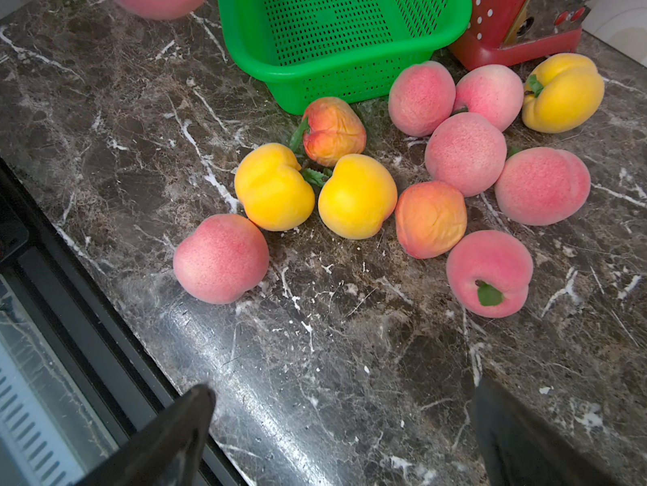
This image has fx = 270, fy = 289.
Estimate how far from the lens pixel (x=112, y=84) is. In centimetres, please. Number only.
40.0
I'd like to know how much farther pixel (x=212, y=194) is than pixel (x=421, y=77) from where the camera is. In centimetres, please. Number only.
6.4
Less than 20 centimetres from the camera: is that where pixel (x=159, y=204) is? True or false?
False.
Compute the depth of pixel (x=570, y=309) in camera coordinates. In centimetres, please. Number only.
27.8
Depth of pixel (x=69, y=426) from the viewer? In centimetres, please. Number only.
28.1
Find the distance between pixel (x=216, y=90) and the camera. In centimetres, please. Number only.
38.7
